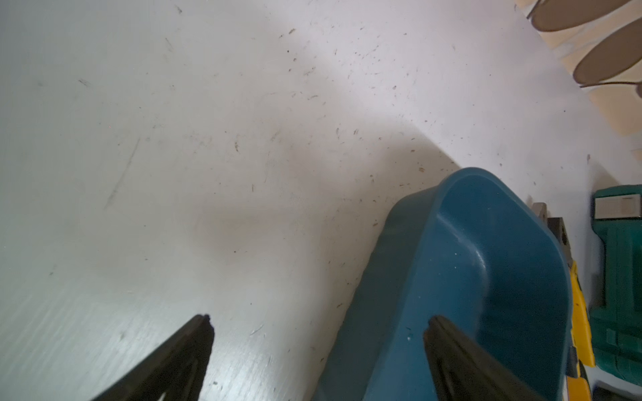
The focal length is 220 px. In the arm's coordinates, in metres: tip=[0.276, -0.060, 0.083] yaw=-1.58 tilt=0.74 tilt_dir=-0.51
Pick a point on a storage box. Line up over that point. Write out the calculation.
Storage box: at (503, 278)
Going straight down, the gripper lands at: (279, 289)
Gap right in the image ≈ 0.223 m
Gap up in the image ≈ -0.003 m
Image right, in the arm's axes = (cos(yaw), sin(yaw)) = (cos(-1.58), sin(-1.58)) = (-0.009, -1.000)
Image up, in the arm's axes = (-sin(yaw), cos(yaw)) = (1.000, -0.009)
Move = gap right · image right + gap up · image up = 0.223 · (-0.009, -1.000) + (-0.003) · (1.000, -0.009) = (-0.005, -0.223) m
Goal = tip + move = (0.276, -0.060) + (-0.005, -0.223) = (0.271, -0.283) m
Distance to move = √((-0.005)² + (-0.223)²) = 0.223 m
Lined up already (within 0.02 m)? 0.223 ≥ 0.02, so no
